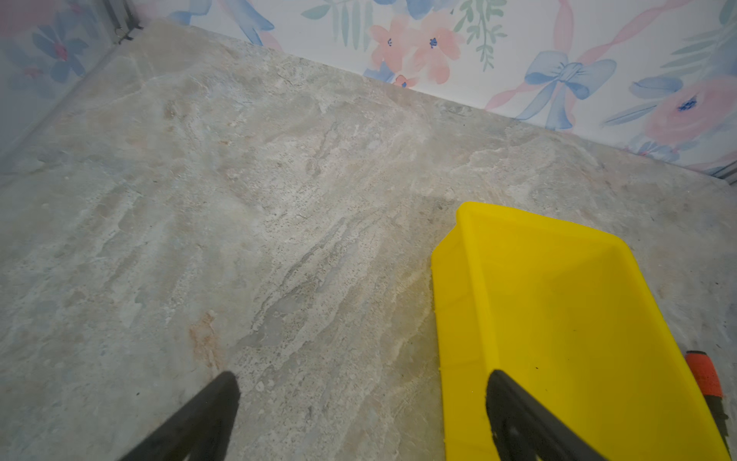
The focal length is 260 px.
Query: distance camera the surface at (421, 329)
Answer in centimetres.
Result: ~23.7cm
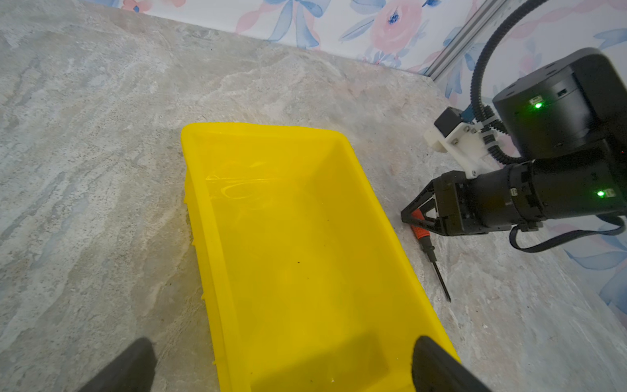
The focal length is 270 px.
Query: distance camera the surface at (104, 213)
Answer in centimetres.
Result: ~21.4cm
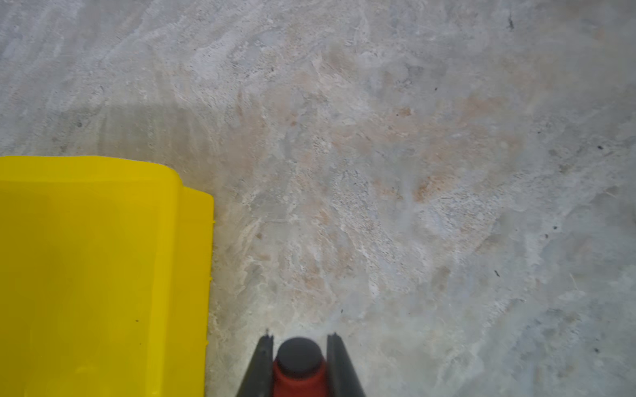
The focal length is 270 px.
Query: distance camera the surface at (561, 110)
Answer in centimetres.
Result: ~22.0cm
